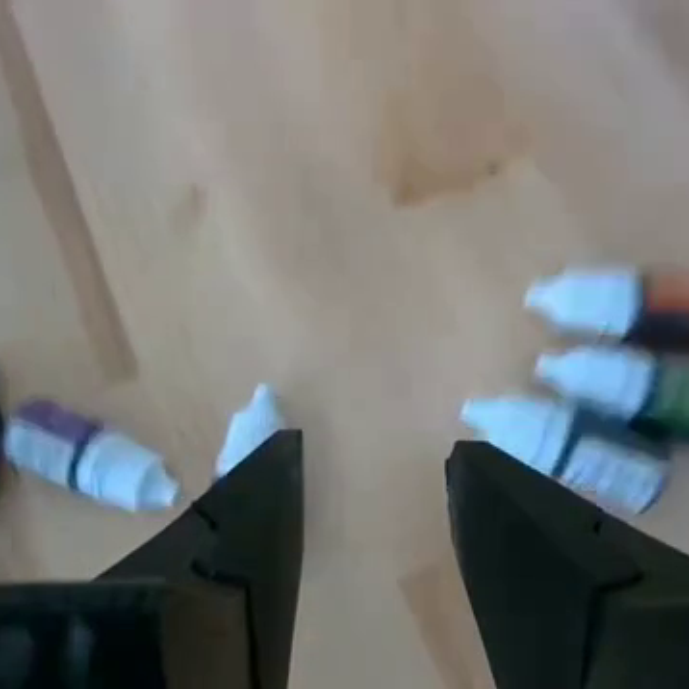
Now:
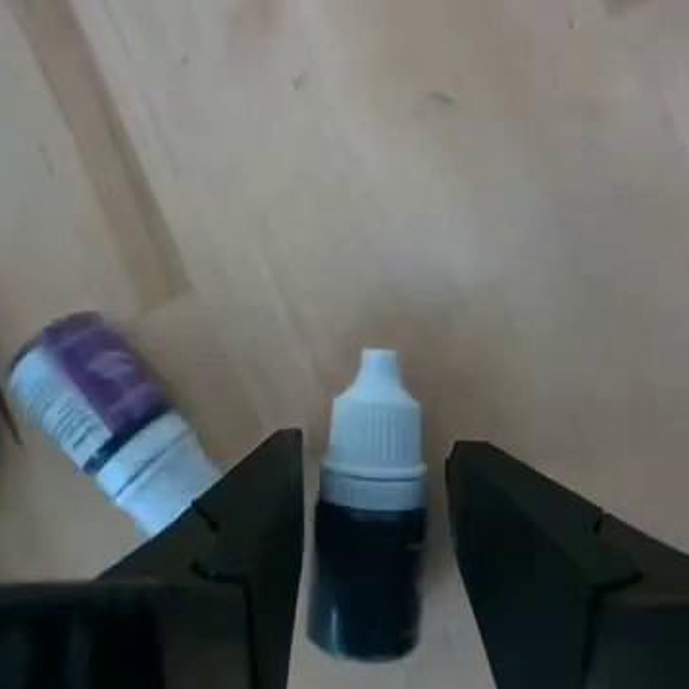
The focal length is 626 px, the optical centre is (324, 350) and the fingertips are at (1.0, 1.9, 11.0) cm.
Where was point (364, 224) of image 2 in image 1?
[249, 332]
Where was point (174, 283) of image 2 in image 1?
[128, 370]
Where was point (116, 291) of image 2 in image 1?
[90, 374]
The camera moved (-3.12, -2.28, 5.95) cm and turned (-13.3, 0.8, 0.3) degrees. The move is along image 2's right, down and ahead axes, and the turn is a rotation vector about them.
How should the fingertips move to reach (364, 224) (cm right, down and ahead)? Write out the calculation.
In image 1: (249, 332)
Lens distortion: small
With the camera's turn undone = (249, 332) rotated by (13.3, -0.8, -0.3) degrees = (237, 183)
Parallax in x = 237 - 364 = -127 px
Pixels from centre = 237 - 324 = -87 px
Depth = (focal length * move right - pixels from centre * move ahead) / parallax = (626 * (-3.12) - (-87) * 5.95) / (-127) = (-1953.12 - (-517.65)) / (-127) = -1435.47 / (-127) = 11.3 cm
Right of the camera = (x - centre x) * depth / focal length = (364 - 324) * 11.3 / 626 = 0.7 cm
Down from the camera = (y - centre y) * depth / focal length = (224 - 350) * 11.3 / 626 = -2.3 cm
From the fingertips = (right, down, depth) - fingertips = (0.7, -2.3, 11.3) - (1.0, 1.9, 11.0) = (-0.3, -4.2, 0.3) cm
If I closed now, would that point be between the fingertips? no
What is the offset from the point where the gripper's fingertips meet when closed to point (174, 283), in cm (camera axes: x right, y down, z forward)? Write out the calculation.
In image 1: (128, 370)
Lens distortion: small
With the camera's turn undone = (128, 370) rotated by (13.3, -0.8, -0.3) degrees = (114, 224)
Parallax in x = 114 - 174 = -60 px
Pixels from centre = 114 - 324 = -210 px
Depth = (focal length * move right - pixels from centre * move ahead) / parallax = (626 * (-3.12) - (-210) * 5.95) / (-60) = (-1953.12 - (-1249.5)) / (-60) = -703.62 / (-60) = 11.7 cm
Right of the camera = (x - centre x) * depth / focal length = (174 - 324) * 11.7 / 626 = -2.8 cm
Down from the camera = (y - centre y) * depth / focal length = (283 - 350) * 11.7 / 626 = -1.3 cm
From the fingertips = (right, down, depth) - fingertips = (-2.8, -1.3, 11.7) - (1.0, 1.9, 11.0) = (-3.8, -3.2, 0.7) cm
If I closed now, would that point be between the fingertips? no
